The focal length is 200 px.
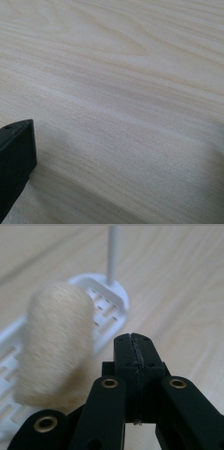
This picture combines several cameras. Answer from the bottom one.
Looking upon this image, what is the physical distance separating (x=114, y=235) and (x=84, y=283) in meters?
0.06

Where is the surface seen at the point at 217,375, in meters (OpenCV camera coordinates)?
(0.092, 0.033, 0.174)

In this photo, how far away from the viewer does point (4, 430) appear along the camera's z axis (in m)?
0.14

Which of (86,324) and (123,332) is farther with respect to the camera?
(123,332)

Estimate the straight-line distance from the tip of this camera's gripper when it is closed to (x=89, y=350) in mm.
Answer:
42

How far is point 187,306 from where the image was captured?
20.7cm

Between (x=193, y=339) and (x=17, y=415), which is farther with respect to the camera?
(x=193, y=339)

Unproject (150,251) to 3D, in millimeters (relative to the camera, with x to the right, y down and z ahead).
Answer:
(46, -103, 241)

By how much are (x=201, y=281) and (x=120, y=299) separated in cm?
10.3

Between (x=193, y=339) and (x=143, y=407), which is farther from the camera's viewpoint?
(x=193, y=339)

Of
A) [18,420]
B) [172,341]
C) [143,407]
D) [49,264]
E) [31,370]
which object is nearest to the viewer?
[143,407]

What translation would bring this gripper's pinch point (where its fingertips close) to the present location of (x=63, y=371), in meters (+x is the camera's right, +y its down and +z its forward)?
(-0.041, 0.014, 0.019)

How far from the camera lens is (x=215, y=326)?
19.8 centimetres

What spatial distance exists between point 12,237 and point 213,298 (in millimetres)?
237

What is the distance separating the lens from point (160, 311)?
201 millimetres

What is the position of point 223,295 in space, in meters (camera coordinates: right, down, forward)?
(0.121, -0.046, 0.218)

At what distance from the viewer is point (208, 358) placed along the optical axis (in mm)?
181

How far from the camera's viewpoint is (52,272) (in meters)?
0.21

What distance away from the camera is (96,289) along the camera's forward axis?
200 mm

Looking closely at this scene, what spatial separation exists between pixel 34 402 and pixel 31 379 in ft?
0.05

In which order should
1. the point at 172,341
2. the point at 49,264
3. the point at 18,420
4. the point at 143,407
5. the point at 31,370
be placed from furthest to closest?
1. the point at 49,264
2. the point at 172,341
3. the point at 18,420
4. the point at 31,370
5. the point at 143,407

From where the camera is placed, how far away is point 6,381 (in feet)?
0.52

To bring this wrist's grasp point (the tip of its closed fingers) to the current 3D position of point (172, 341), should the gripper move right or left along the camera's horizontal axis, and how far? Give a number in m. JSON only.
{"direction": "right", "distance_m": 0.045}

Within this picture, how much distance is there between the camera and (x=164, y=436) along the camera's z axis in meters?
0.07

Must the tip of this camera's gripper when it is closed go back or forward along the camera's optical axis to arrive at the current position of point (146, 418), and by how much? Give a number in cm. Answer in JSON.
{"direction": "back", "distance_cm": 3.4}

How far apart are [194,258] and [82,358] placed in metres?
0.19

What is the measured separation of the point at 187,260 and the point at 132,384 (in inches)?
8.32
